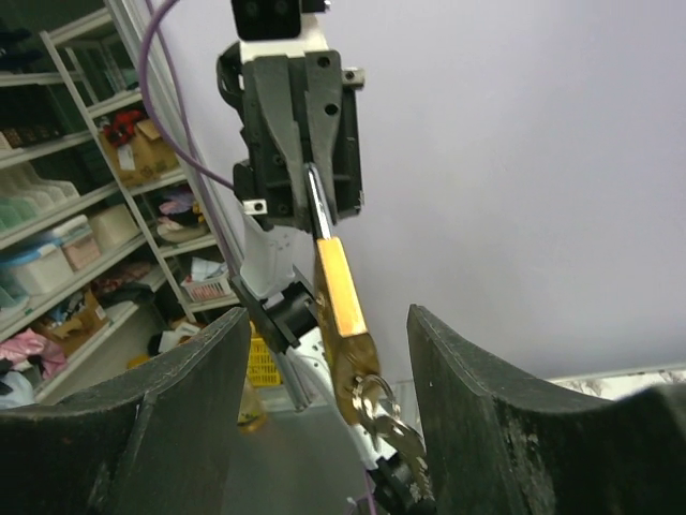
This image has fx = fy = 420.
Looking at this photo, would you say the spot at <102, 171> is nearer to the camera than the padlock at <340, 290>? (yes/no) -> no
what depth is the spot at <268, 310> at
Answer in mm. Tell me briefly. -> 586mm, roughly.
The spot at <289, 107>: more than 400mm from the lens or not? (yes/no) -> no
The spot at <106, 94> or the spot at <424, 43>: which one is nearer the camera? Answer in a sentence. -> The spot at <424, 43> is closer to the camera.
If you measured straight from the spot at <102, 171> to the padlock at <340, 290> with a ruler, what would you get? Answer in mm. Tell me briefly. -> Somewhere around 2653mm.
How far are the spot at <424, 43> and the spot at <152, 72> from each other? Answer in mm. Answer in a sentence. -> They're about 406mm apart.
Camera-to-spot at <152, 72> range? Answer in mm. Tell me briefly. -> About 629mm from the camera.
What's the 3D distance the spot at <289, 107> to the spot at <314, 102>? Answer in mm. Tell me briefly. -> roughly 15mm
